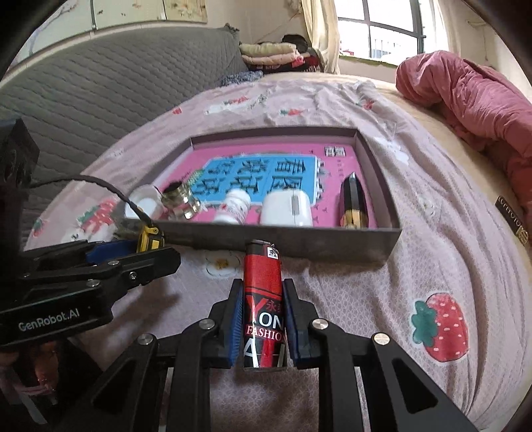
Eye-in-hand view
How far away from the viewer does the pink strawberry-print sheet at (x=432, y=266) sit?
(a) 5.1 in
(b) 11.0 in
a
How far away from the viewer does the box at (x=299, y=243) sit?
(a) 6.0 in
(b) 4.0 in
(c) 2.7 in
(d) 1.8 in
a
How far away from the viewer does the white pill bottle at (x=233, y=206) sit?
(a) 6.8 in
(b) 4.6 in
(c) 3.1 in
a
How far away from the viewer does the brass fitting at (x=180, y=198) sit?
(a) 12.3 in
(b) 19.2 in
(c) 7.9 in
c
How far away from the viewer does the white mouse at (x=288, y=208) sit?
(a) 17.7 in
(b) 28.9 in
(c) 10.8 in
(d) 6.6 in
d
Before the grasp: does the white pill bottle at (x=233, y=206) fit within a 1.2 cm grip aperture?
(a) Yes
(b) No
b
